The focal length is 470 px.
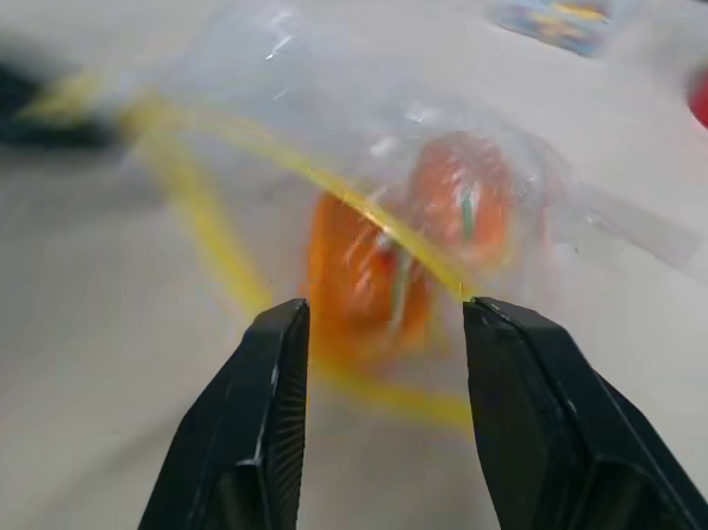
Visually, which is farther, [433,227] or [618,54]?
[618,54]

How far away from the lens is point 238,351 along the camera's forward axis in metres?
0.073

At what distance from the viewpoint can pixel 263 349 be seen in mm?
73

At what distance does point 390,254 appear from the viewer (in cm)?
16.0

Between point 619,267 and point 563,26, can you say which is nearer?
point 619,267

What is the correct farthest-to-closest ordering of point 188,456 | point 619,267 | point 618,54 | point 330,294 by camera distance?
point 618,54 → point 619,267 → point 330,294 → point 188,456

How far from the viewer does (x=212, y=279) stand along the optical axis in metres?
0.190

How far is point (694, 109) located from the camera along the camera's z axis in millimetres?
327

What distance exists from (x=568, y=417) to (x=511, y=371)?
1.2 cm

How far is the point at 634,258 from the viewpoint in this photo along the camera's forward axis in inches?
8.64

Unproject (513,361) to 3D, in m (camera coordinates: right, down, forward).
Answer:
(0.024, 0.015, 0.071)

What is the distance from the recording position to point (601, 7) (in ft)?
1.334

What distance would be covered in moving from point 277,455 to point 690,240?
0.813 feet

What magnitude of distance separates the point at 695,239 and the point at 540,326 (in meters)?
0.212

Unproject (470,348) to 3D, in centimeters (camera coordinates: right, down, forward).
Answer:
(2.3, 1.7, 9.5)

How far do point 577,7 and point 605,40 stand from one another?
43mm

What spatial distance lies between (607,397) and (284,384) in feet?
0.147

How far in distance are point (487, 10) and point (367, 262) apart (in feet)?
1.169

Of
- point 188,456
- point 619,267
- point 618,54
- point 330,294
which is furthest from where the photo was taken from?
point 618,54

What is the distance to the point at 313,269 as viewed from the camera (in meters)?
0.173

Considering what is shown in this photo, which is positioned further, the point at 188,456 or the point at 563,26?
the point at 563,26

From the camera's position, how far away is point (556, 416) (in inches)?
2.43

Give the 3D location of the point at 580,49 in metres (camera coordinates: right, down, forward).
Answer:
(0.176, -0.168, 0.366)
